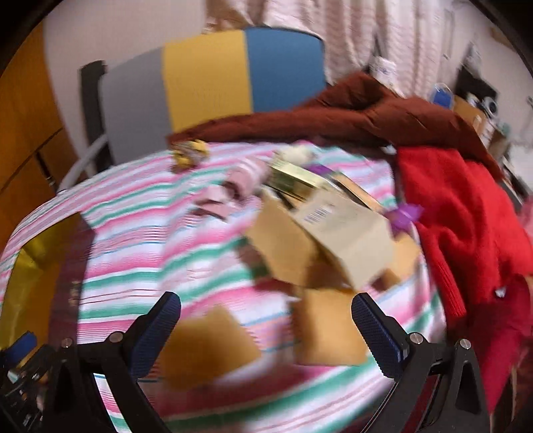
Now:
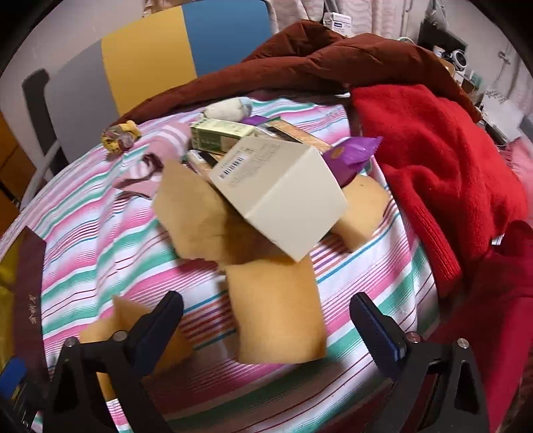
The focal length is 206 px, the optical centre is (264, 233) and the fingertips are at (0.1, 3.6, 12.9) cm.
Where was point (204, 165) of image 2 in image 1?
[281, 203]
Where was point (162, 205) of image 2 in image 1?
[261, 236]
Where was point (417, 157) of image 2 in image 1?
[444, 219]
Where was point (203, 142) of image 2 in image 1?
[279, 182]
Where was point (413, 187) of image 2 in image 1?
[438, 244]
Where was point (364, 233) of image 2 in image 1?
[400, 277]
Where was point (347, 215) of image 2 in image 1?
[390, 264]
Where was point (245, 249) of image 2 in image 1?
[318, 279]
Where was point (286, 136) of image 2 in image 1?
[350, 193]
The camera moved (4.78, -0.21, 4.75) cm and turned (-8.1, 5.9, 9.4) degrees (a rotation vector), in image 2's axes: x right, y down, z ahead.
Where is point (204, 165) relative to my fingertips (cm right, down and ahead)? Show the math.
Match in image 1: (281, 203)
Lens distortion: too large to triangulate
Estimated depth: about 20.8 cm
Right of the camera: about -6.5 cm
Down from the camera: about -7.4 cm
Offset = (right, down, depth) - fingertips = (-6.5, -7.4, 20.8) - (0.1, 3.6, 12.9) = (-6.6, -11.0, 7.9) cm
Between the fingers? no
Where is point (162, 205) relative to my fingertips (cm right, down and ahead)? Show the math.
Match in image 1: (261, 236)
Lens distortion: too large to triangulate
Estimated depth: about 13.6 cm
Right of the camera: about -7.5 cm
Down from the camera: about -2.0 cm
Offset = (right, down, depth) - fingertips = (-7.5, -2.0, 13.6) - (0.1, 3.6, 12.9) = (-7.6, -5.6, 0.7) cm
Between the fingers? no
